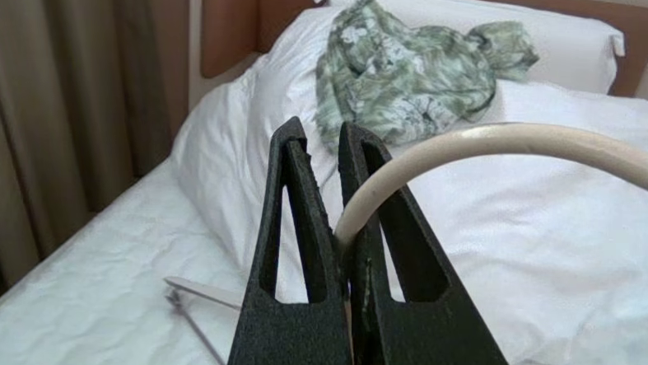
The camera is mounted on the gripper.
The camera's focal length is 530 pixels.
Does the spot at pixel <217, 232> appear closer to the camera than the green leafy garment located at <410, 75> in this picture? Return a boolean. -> false
